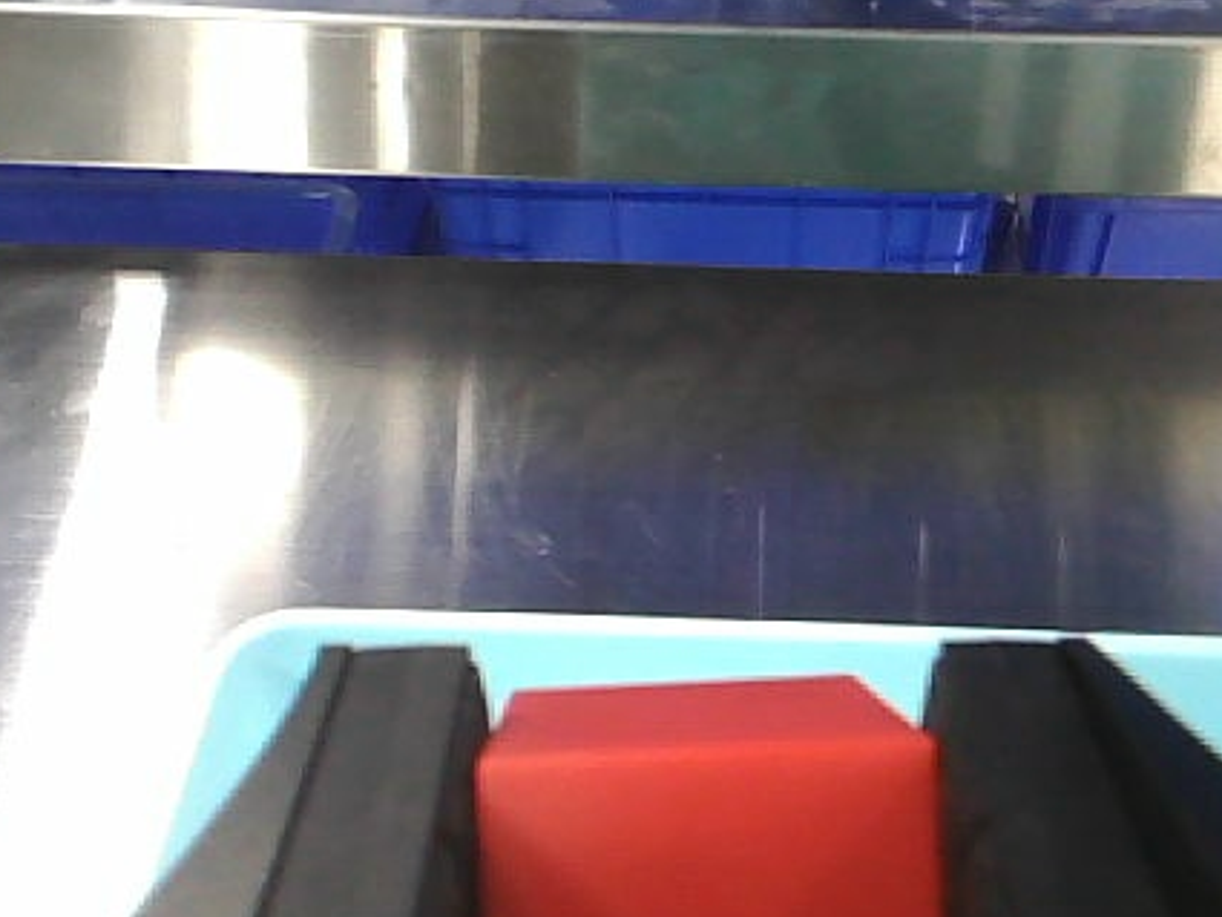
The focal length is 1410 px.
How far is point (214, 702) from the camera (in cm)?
26.7
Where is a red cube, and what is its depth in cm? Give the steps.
Position in the image: (714, 858)
Opposite edges: (484, 897), (938, 881)
Size in pixels = sqrt((938 - 484)**2 + (897 - 881)**2) = 454 px
Actual size ~ 3.1 cm
Depth = focal length * actual size / size in pixels = 1410 * 3.1 / 454 = 9.6 cm
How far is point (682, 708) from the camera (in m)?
0.108
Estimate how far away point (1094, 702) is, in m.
0.096
